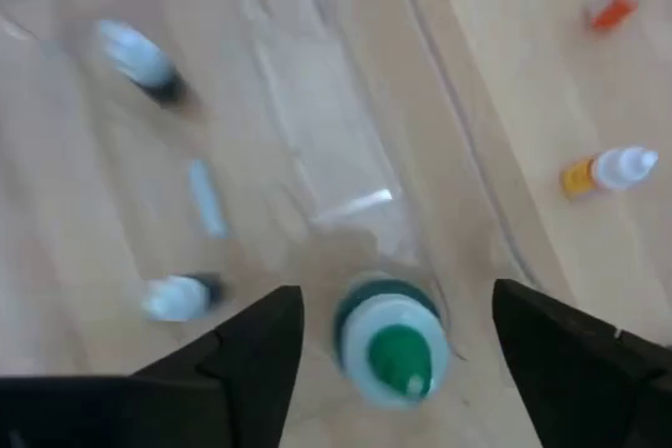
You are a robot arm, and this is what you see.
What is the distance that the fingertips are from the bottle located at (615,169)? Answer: 12.4 cm
